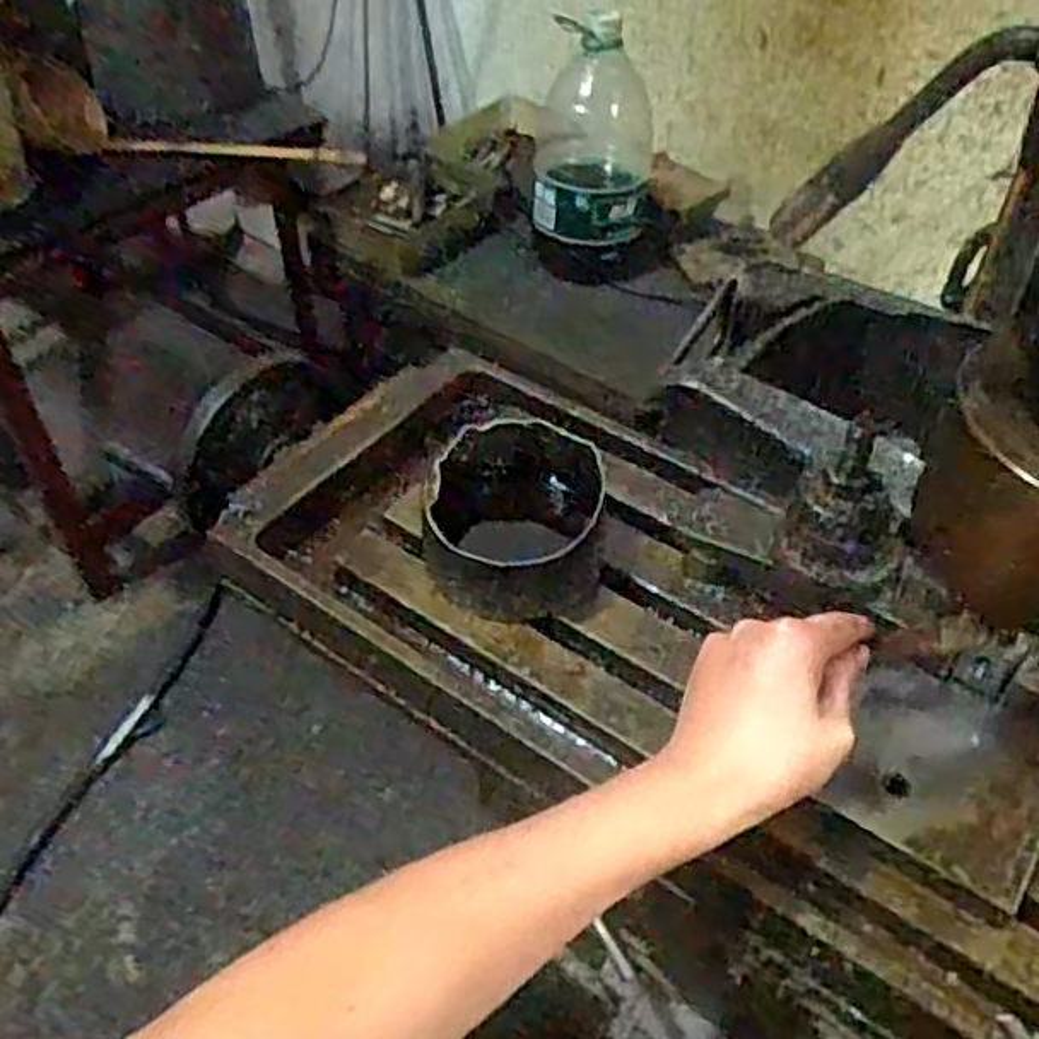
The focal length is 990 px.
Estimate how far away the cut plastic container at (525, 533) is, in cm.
58.2
